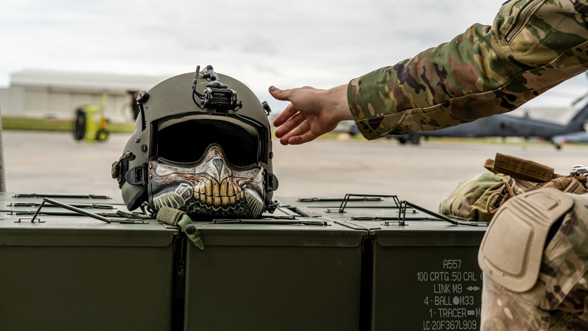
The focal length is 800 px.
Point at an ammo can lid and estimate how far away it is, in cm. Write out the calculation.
Pixel: (279, 232)
Edges: (198, 229), (366, 234)
Span in the image = √((366 - 198)² + (234 - 229)²) = 168 px
Physical span ≈ 25.9 cm
Distance = focal length · physical span / span in the image = 800 · 25.9 / 168 = 123.3 cm
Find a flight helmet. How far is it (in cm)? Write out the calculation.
Pixel: (200, 149)
Edges: (124, 146), (272, 154)
Span in the image = √((272 - 124)² + (154 - 146)²) = 148 px
Physical span ≈ 26.6 cm
Distance = focal length · physical span / span in the image = 800 · 26.6 / 148 = 143.8 cm
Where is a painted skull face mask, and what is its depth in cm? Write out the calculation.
Pixel: (207, 186)
Edges: (149, 181), (263, 192)
Span in the image = √((263 - 149)² + (192 - 181)²) = 115 px
Physical span ≈ 19.6 cm
Distance = focal length · physical span / span in the image = 800 · 19.6 / 115 = 136.3 cm
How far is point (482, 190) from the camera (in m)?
1.499
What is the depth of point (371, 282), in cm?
127.2
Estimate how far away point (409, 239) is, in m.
1.269
